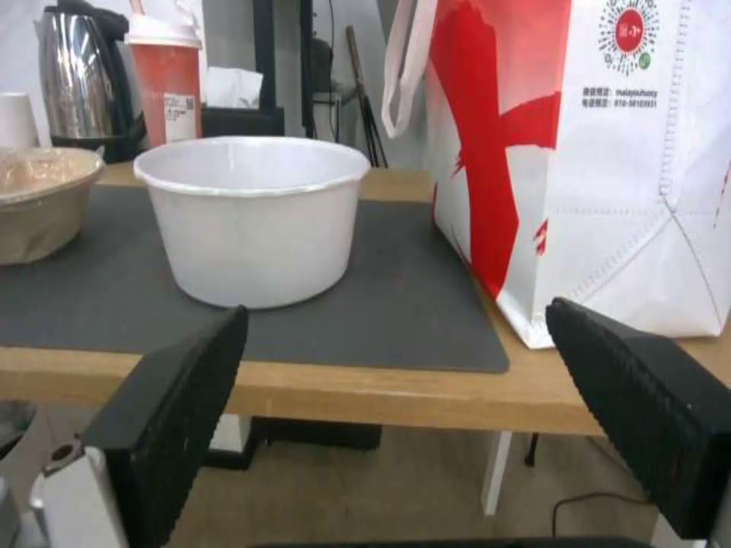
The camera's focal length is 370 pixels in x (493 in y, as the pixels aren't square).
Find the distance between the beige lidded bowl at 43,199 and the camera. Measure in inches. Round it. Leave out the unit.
14
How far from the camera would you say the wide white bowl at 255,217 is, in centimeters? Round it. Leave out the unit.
30
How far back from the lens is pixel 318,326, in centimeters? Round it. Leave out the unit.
34
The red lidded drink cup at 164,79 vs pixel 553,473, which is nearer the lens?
red lidded drink cup at 164,79
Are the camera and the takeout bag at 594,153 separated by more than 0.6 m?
No.
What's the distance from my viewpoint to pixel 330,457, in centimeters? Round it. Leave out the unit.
126
